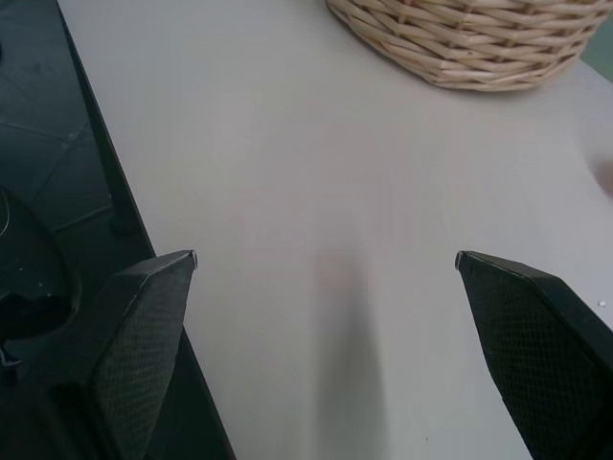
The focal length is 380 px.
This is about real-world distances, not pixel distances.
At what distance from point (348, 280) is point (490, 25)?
6.54 inches

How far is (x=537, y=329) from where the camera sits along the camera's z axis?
0.069m

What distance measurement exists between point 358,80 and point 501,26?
0.266 feet

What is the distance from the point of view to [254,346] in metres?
0.129

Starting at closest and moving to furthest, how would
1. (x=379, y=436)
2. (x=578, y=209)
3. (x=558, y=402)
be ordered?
(x=558, y=402)
(x=379, y=436)
(x=578, y=209)

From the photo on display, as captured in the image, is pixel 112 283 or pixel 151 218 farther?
pixel 151 218

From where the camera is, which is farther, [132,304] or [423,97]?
[423,97]

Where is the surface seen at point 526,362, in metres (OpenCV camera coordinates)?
(0.043, 0.026, 0.072)

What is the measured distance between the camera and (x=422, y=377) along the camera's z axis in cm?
13.2

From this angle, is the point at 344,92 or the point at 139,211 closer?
the point at 139,211

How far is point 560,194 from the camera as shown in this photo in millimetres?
208

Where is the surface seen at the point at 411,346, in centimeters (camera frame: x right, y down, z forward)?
(4.1, 4.3, 13.8)

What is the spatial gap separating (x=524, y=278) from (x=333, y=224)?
9.7 centimetres

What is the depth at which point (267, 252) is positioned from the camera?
15.0 centimetres

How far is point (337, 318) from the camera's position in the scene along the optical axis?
0.459ft

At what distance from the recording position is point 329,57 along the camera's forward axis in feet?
0.769

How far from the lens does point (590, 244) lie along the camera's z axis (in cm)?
19.1

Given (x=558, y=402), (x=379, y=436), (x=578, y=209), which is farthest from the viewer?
(x=578, y=209)

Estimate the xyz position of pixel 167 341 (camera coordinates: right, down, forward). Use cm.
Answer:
(-2.8, 2.4, 8.0)

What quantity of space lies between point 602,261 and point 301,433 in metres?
0.172

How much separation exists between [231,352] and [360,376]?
45 millimetres

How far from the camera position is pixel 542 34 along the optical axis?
21.4 centimetres

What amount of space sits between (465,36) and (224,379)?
0.215 metres
